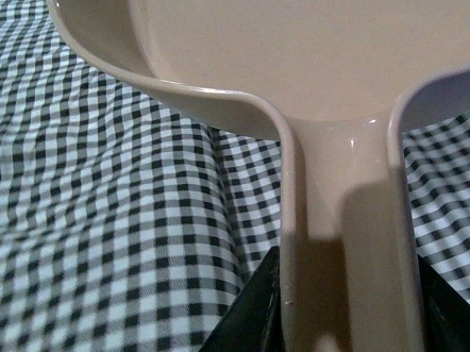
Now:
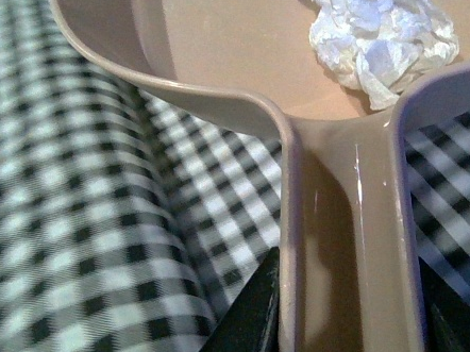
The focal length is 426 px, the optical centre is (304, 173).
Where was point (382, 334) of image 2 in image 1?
moved
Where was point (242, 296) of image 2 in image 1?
on the gripper
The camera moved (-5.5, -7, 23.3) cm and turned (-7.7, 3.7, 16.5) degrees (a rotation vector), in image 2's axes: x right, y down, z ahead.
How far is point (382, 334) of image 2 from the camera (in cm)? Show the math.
Same point in image 1: it moved, so can't triangulate
Depth: about 8.4 cm
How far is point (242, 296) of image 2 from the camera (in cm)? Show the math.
Same point in image 1: it moves with the camera, so can't triangulate
Depth: about 8.1 cm
